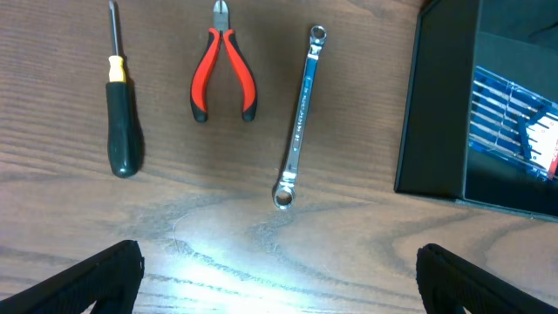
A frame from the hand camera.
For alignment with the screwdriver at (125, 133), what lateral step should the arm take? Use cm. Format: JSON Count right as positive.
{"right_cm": -12.0}
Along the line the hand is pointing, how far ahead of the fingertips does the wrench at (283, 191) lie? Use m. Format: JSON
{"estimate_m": 0.138}
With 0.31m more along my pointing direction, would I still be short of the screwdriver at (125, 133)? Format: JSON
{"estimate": false}
